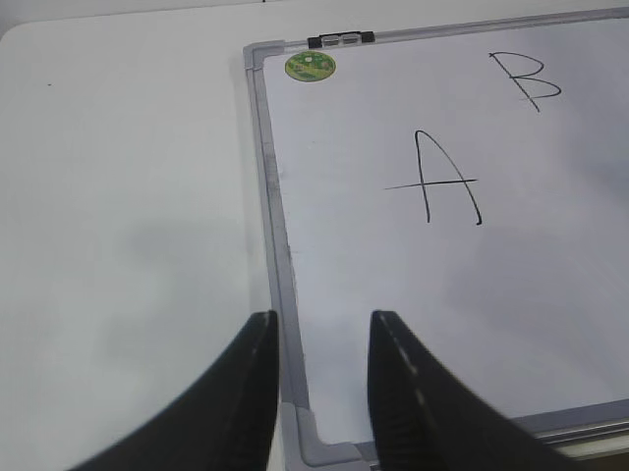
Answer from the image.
What is the depth value of pixel (352, 156)? No need to be exact. 451mm
Which object has the greater depth, pixel (451, 121) or pixel (534, 267)? pixel (451, 121)
Depth of pixel (560, 340) from the viewer? No need to be exact. 336mm
Which is at less depth: pixel (579, 114) or pixel (372, 235)? pixel (372, 235)
How far into the scene is pixel (418, 268), counting from the camera? No need to be exact. 374mm
